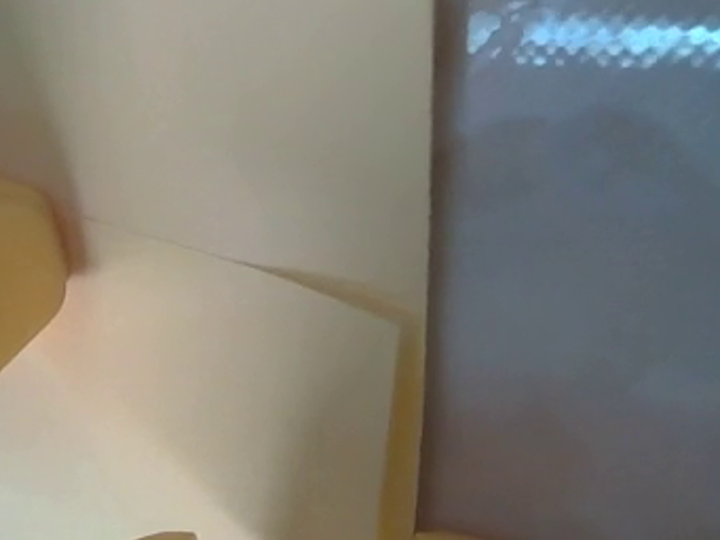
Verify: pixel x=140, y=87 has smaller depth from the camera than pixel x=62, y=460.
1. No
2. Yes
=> 2. Yes
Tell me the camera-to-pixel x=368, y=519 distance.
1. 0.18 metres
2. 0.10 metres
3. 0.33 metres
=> 2. 0.10 metres
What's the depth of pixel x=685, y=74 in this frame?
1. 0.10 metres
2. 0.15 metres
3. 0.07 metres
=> 3. 0.07 metres
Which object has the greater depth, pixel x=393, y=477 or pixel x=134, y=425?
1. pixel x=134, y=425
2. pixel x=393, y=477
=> 1. pixel x=134, y=425
